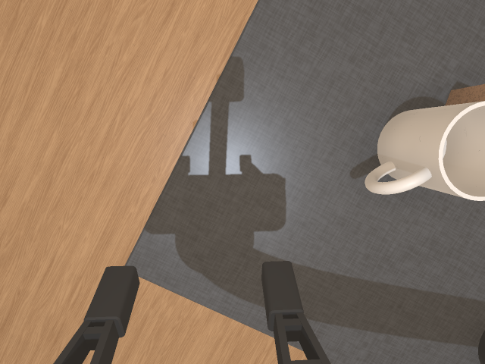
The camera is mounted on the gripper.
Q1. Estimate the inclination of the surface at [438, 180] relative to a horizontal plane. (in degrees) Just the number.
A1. 90

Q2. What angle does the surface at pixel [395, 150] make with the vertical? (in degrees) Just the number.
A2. 0

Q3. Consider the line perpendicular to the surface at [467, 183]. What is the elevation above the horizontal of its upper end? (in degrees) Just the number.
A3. 0

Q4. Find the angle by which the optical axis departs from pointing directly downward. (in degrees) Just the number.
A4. 10

